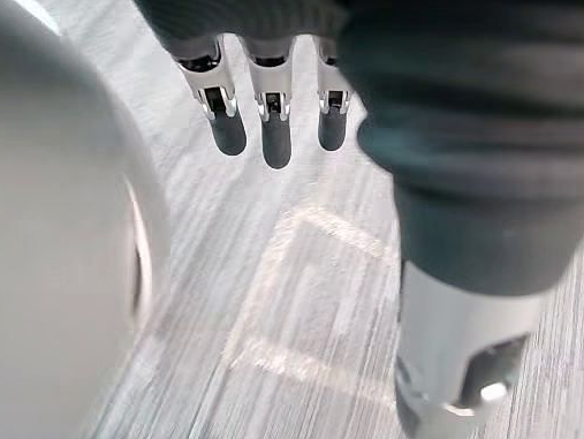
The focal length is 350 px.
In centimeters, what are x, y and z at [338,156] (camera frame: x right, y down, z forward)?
(9.5, -13.1, 71.0)

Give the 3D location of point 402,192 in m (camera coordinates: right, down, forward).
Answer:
(0.020, -0.005, 0.062)

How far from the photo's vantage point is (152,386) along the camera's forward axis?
1.623 feet

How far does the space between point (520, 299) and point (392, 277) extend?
696 millimetres

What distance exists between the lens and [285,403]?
58.4cm

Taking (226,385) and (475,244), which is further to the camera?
(226,385)

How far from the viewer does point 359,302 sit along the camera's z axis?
687 mm

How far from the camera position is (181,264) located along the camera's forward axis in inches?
20.99

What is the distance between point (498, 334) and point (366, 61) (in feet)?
0.228

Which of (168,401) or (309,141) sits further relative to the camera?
(309,141)

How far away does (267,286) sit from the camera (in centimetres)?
59.7

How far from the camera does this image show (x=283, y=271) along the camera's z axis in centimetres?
61.5

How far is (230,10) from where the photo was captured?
2.44 inches

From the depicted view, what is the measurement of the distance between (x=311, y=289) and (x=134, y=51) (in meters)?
0.491

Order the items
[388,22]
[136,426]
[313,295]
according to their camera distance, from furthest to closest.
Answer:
[313,295] > [136,426] > [388,22]

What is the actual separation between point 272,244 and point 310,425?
314 millimetres

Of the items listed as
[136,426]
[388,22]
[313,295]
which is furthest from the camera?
[313,295]

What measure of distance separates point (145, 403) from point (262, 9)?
0.555 m

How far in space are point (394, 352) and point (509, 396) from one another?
417 millimetres

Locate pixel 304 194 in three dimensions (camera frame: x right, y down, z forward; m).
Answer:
(0.024, -0.049, 0.656)

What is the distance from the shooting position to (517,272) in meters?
0.065

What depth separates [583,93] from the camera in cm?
4.4
